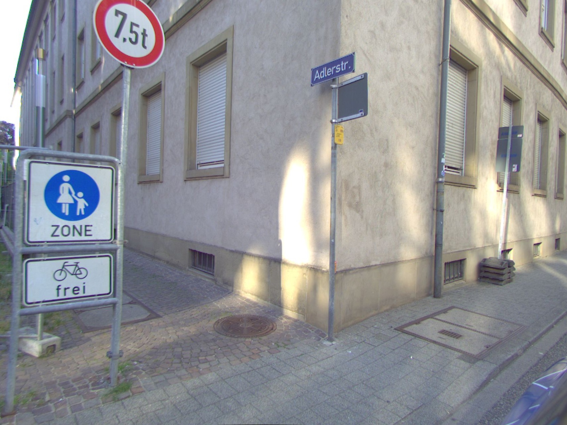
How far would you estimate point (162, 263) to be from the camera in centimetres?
771

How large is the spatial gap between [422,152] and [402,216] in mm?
1058

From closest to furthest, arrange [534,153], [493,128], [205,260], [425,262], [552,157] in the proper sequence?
[425,262] → [205,260] → [493,128] → [534,153] → [552,157]

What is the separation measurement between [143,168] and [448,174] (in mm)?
7054

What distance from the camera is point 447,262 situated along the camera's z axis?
6176mm

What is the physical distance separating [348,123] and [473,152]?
156 inches

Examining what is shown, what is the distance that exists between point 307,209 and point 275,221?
2.05 feet

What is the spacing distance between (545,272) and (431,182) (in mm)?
4668

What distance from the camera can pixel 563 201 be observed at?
1268cm

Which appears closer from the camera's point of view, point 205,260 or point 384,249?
point 384,249

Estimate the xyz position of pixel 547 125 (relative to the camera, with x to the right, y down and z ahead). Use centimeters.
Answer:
(782, -248, 1095)

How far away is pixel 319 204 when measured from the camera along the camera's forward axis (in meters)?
4.30

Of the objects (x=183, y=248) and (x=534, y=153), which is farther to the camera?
(x=534, y=153)

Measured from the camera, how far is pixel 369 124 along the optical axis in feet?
14.7

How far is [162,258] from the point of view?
7777 millimetres

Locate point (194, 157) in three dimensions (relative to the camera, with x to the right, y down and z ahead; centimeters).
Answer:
(-179, -107, 691)

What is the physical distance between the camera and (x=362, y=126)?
4.38 m

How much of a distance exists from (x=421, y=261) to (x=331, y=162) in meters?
2.50

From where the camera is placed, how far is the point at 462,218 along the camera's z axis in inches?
261

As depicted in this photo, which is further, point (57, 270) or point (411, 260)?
point (57, 270)

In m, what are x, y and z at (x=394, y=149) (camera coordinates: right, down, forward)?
(1.52, -0.83, 4.94)

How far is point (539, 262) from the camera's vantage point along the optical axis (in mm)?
9756

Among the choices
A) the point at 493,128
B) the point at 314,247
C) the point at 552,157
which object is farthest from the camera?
the point at 552,157
